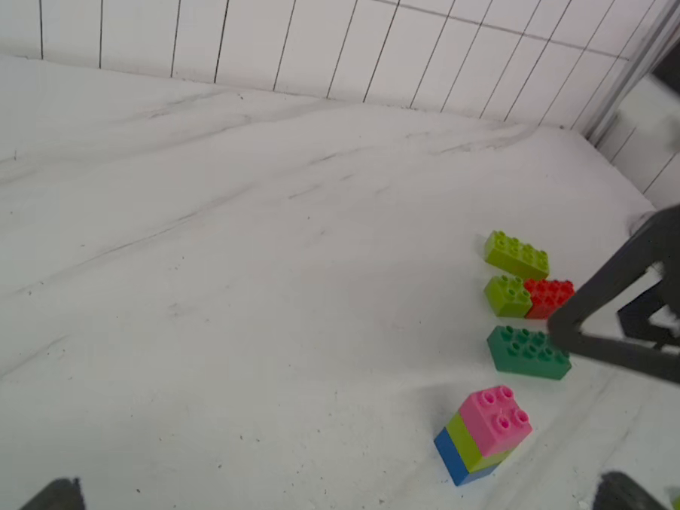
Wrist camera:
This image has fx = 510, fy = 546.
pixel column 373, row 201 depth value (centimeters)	52.5
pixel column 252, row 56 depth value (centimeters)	60.8
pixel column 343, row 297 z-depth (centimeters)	42.3
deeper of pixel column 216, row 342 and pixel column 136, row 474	pixel column 216, row 342
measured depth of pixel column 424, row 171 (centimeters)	60.1
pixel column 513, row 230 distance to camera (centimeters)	58.1
